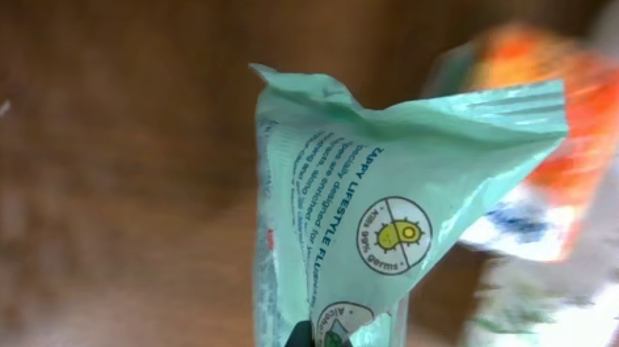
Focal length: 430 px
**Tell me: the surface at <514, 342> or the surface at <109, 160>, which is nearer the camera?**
The surface at <514, 342>.

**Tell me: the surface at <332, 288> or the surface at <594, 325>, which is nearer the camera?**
The surface at <332, 288>.

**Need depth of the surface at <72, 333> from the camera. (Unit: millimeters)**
227 millimetres.

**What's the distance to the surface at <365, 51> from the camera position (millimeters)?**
204 millimetres.

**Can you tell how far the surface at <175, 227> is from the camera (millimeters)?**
218 millimetres.

